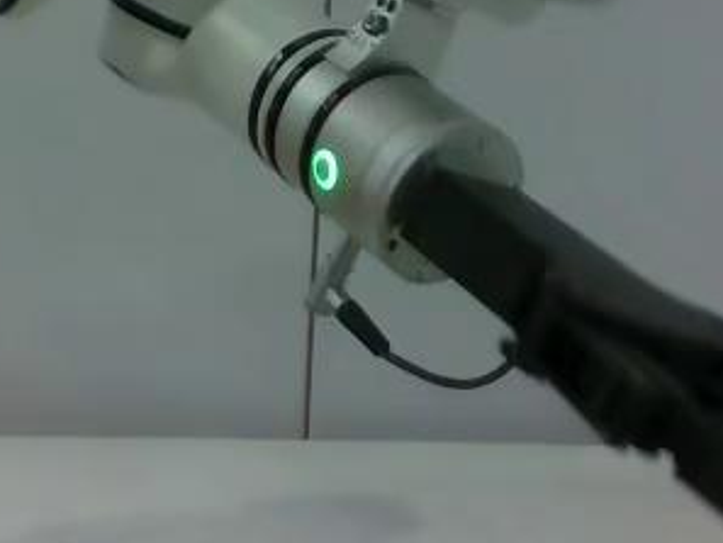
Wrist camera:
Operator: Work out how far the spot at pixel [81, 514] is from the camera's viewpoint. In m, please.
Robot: 0.724
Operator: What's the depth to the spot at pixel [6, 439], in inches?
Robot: 32.1
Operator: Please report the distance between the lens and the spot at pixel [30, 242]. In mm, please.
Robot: 802
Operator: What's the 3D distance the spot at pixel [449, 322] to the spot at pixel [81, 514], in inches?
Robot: 9.5
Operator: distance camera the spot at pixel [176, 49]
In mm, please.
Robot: 585
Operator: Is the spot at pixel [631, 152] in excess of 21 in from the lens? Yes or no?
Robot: yes
